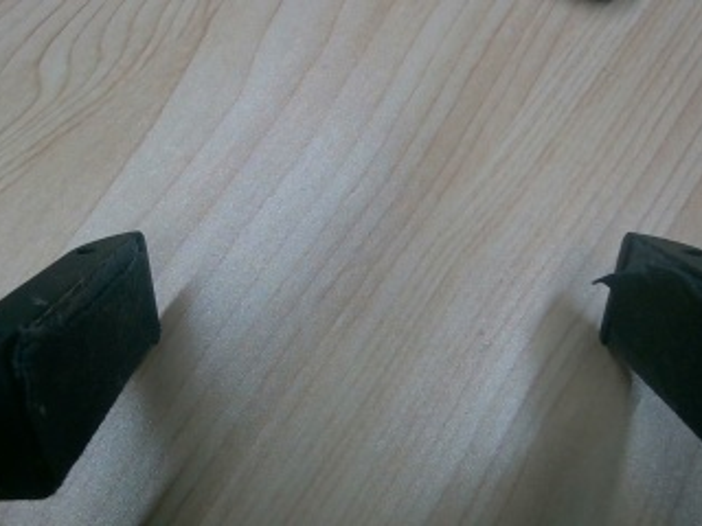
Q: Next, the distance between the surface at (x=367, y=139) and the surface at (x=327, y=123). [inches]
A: 0.4in
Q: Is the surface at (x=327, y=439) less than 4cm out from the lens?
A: No
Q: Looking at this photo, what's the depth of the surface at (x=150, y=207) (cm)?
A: 10.5cm
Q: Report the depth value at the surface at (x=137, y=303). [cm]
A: 8.0cm
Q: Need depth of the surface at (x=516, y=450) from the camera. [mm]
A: 87mm
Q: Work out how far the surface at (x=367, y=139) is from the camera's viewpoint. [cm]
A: 11.4cm
